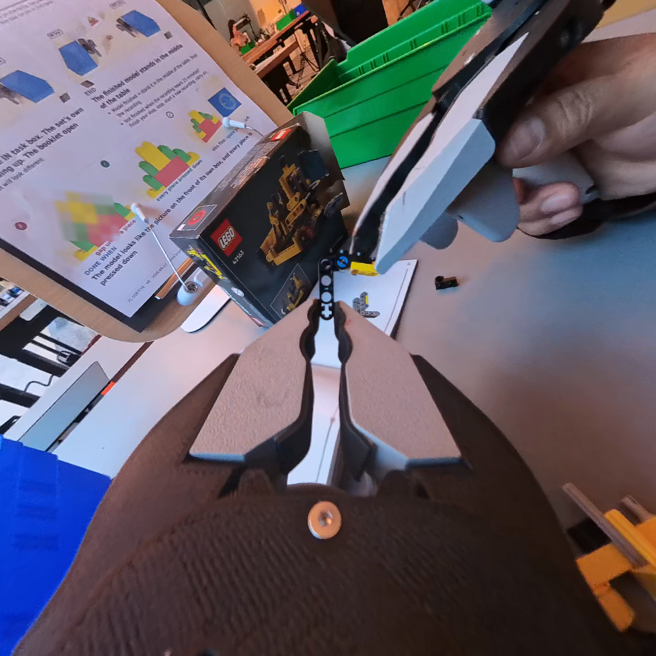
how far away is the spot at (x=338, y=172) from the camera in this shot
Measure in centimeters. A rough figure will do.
around 30cm
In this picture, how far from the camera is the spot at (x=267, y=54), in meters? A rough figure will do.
around 3.65m
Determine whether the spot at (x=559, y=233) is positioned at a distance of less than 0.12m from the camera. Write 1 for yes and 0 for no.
0
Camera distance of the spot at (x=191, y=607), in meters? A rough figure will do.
around 0.04m
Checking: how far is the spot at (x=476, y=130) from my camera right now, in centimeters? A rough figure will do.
around 10cm
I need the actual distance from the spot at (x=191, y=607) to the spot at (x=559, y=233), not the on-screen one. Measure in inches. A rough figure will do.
around 9in
